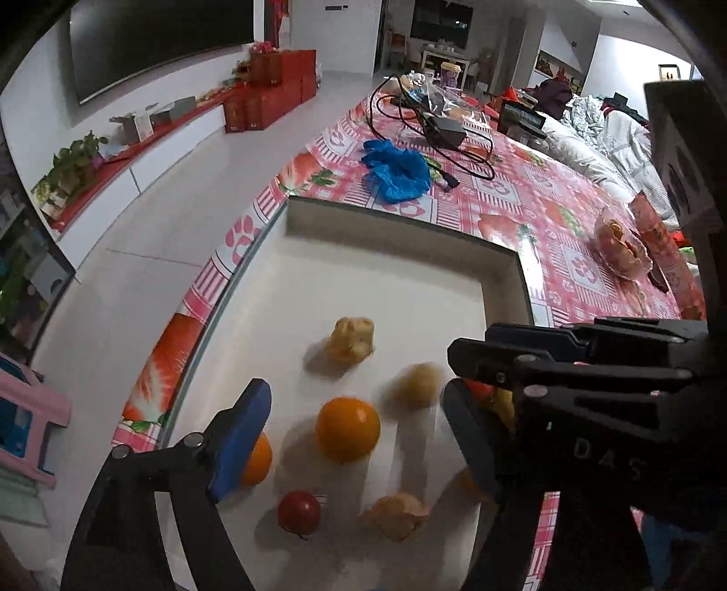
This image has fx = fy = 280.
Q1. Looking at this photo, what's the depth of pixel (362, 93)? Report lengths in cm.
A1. It's roughly 242.2 cm from the lens.

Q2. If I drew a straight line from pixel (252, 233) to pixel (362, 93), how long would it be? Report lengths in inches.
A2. Somewhere around 126.6 in.

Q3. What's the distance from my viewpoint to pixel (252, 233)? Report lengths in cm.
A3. I'd estimate 21.9 cm.

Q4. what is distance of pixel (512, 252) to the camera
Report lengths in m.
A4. I'd say 0.212 m.

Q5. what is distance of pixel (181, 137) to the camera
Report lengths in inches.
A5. I'd say 47.8 in.

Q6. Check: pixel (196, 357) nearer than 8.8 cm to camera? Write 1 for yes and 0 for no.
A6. 0

